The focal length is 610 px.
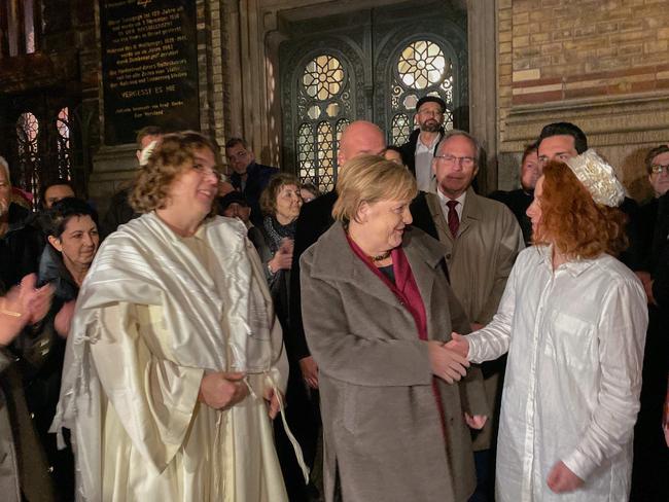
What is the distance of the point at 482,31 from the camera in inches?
245

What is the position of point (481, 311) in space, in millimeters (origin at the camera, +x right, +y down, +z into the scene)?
(743, 305, 3100)

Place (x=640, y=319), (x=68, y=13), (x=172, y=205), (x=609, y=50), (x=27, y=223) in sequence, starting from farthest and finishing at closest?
(x=68, y=13) > (x=609, y=50) > (x=27, y=223) > (x=172, y=205) > (x=640, y=319)

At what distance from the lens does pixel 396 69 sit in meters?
7.33

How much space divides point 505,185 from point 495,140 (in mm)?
628

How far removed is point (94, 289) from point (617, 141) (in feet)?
15.4

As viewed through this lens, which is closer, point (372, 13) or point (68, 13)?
point (372, 13)

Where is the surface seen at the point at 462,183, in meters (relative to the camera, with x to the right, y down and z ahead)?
(0.66, -0.35, 3.15)

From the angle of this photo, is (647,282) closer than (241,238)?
No

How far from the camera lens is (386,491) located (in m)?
2.13

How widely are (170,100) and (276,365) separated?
18.5 ft

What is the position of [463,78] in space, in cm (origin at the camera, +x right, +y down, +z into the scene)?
(147, -196, 697)

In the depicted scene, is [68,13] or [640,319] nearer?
[640,319]

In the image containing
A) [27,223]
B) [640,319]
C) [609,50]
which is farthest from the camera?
[609,50]

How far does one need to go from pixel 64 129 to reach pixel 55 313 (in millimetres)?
7542

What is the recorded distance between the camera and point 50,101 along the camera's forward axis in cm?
931

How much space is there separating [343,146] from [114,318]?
1455 mm

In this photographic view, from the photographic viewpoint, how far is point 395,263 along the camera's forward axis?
7.57 ft

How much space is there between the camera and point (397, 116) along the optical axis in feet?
24.0

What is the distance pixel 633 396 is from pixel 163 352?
163cm

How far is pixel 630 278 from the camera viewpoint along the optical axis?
6.41ft

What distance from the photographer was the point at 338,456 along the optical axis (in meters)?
2.20

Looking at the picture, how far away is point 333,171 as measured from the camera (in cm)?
768
